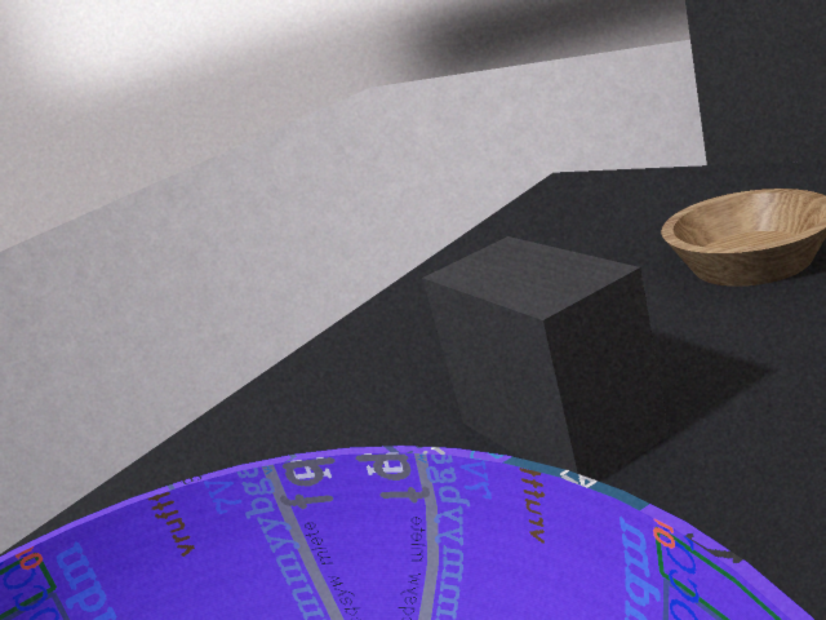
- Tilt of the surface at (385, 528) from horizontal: 77°
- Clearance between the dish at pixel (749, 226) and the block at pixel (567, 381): 78 mm
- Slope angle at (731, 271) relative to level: 61°
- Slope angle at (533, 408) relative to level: 90°
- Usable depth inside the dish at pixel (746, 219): 14 mm
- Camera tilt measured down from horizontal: 23°
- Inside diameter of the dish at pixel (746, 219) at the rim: 58 mm
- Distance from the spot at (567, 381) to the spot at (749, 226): 180 mm
